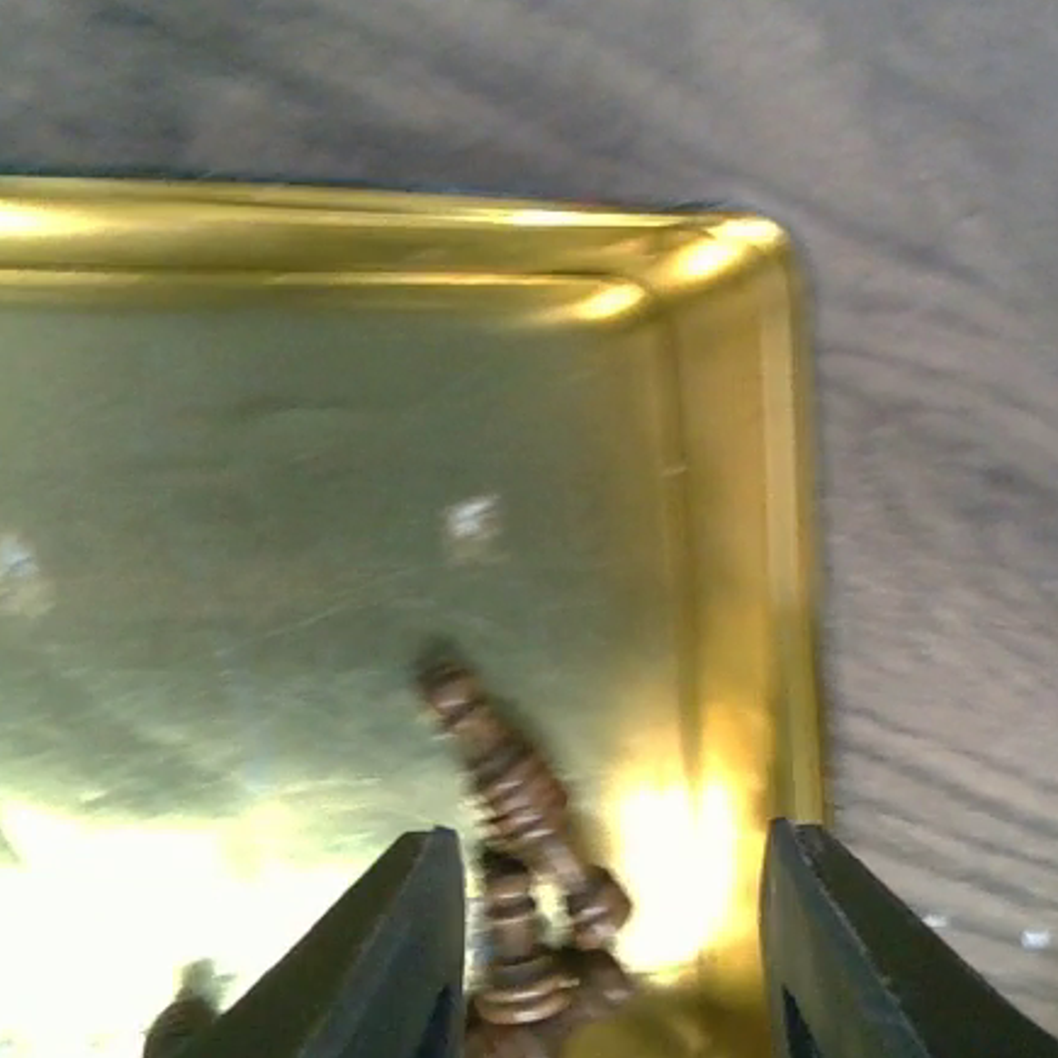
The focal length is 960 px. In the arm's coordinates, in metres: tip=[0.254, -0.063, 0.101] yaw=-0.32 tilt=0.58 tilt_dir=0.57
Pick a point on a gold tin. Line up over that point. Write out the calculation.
Gold tin: at (738, 431)
Going straight down, the gripper lands at: (433, 725)
Gap right in the image ~ 0.048 m
Gap up in the image ~ 0.054 m
Image right, in the arm's axes = (cos(yaw), sin(yaw)) = (cos(-0.32), sin(-0.32)) = (0.949, -0.315)
Image up, in the arm's axes = (-sin(yaw), cos(yaw)) = (0.315, 0.949)
Move = gap right * image right + gap up * image up = 0.048 * (0.949, -0.315) + 0.054 * (0.315, 0.949) = (0.063, 0.036) m
New position = tip + move = (0.254, -0.063) + (0.063, 0.036) = (0.317, -0.027) m
Length of the move = sqrt(0.063**2 + 0.036**2) = 0.073 m
Lined up before the move (within 0.02 m)? 0.073 >= 0.02, so no
